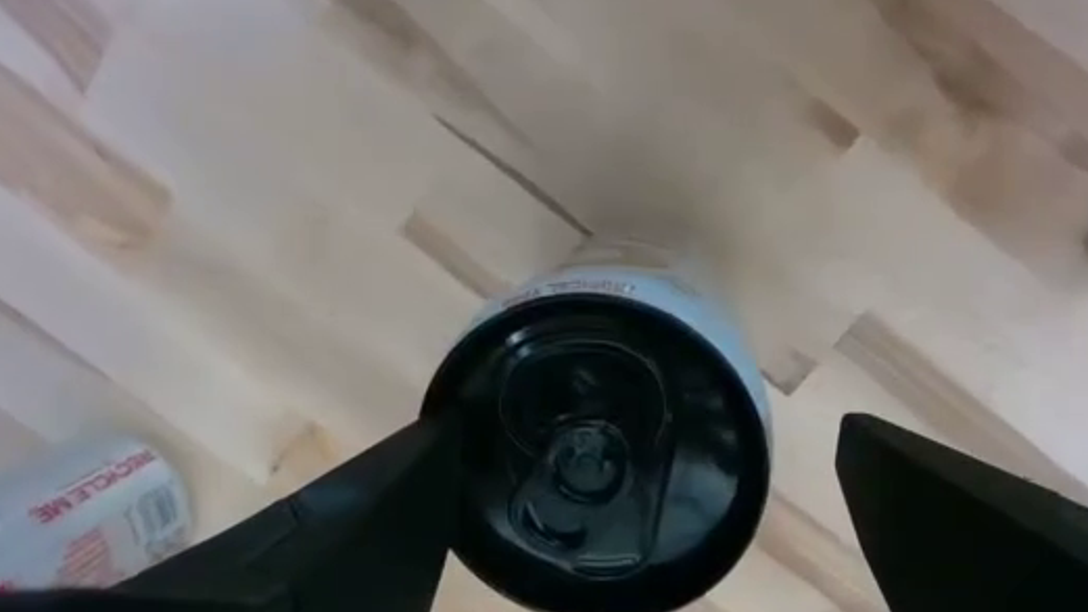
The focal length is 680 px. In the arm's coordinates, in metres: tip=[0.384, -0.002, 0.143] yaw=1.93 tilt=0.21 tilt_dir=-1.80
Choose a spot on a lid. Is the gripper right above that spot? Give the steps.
Lid: at (612, 429)
Going straight down, the gripper lands at: (668, 440)
Gap right in the image ~ -0.009 m
Gap up in the image ~ 0.002 m
Image right, in the arm's axes = (cos(yaw), sin(yaw)) = (cos(1.93), sin(1.93)) = (-0.352, 0.936)
Image up, in the arm's axes = (-sin(yaw), cos(yaw)) = (-0.936, -0.352)
Move = gap right * image right + gap up * image up = -0.009 * (-0.352, 0.936) + 0.002 * (-0.936, -0.352) = (0.001, -0.009) m
Target = tip + move = (0.384, -0.002) + (0.001, -0.009) = (0.385, -0.011) m
Length of the move = sqrt(0.001**2 + (-0.009)**2) = 0.009 m
Lined up (within 0.02 m)? 0.009 < 0.02, so yes
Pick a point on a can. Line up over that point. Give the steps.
Can: at (74, 523)
Going straight down, the gripper lands at: (668, 440)
Gap right in the image ~ -0.215 m
Gap up in the image ~ -0.080 m
Image right, in the arm's axes = (cos(yaw), sin(yaw)) = (cos(1.93), sin(1.93)) = (-0.352, 0.936)
Image up, in the arm's axes = (-sin(yaw), cos(yaw)) = (-0.936, -0.352)
Move = gap right * image right + gap up * image up = -0.215 * (-0.352, 0.936) + (-0.080) * (-0.936, -0.352) = (0.151, -0.173) m
Target = tip + move = (0.384, -0.002) + (0.151, -0.173) = (0.535, -0.175) m
Length of the move = sqrt(0.151**2 + (-0.173)**2) = 0.230 m
Already lined up (within 0.02 m)? 0.230 >= 0.02, so no
